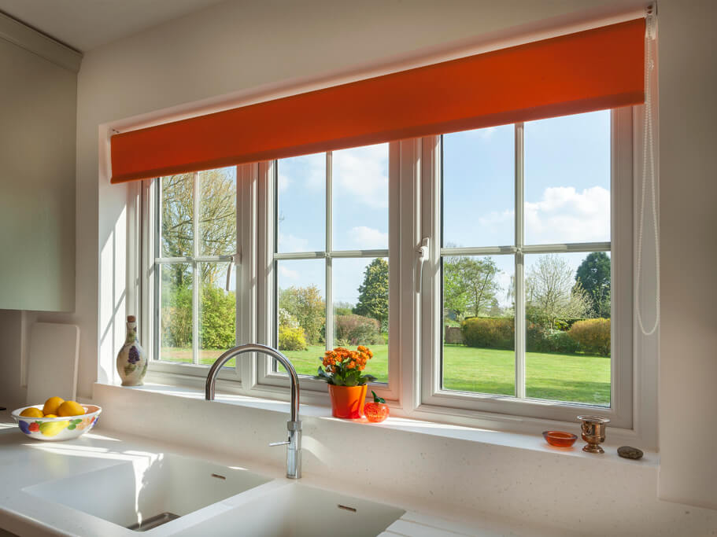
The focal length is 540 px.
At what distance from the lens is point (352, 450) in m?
1.63

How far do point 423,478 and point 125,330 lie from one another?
1579mm

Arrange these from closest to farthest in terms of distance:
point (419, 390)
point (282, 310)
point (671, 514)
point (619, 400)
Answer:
point (671, 514)
point (619, 400)
point (419, 390)
point (282, 310)

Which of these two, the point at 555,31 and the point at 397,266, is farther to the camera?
the point at 397,266

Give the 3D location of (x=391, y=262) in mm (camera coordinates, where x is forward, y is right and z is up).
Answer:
(1781, 109, 21)

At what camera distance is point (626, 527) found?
1.25m

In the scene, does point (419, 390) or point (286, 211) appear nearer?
point (419, 390)

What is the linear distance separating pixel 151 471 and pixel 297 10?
5.38 ft

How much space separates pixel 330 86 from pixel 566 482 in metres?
1.36

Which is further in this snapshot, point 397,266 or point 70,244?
point 70,244

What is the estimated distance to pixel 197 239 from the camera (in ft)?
7.47

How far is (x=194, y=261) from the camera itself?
228 cm

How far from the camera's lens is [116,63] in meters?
2.30

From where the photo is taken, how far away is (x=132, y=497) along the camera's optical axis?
1.77 m

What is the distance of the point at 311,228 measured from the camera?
201 centimetres

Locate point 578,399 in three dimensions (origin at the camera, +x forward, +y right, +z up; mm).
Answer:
(1510, 615, -367)

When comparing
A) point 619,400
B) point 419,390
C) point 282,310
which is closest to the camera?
point 619,400

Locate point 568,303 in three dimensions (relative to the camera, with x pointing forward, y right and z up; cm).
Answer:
(152, 59, -10)

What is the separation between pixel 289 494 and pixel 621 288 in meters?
1.10

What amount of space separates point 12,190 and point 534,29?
2044 mm

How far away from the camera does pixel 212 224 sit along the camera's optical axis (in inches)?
88.3

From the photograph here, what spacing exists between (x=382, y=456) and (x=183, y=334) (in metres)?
1.14

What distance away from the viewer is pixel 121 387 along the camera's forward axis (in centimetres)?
219
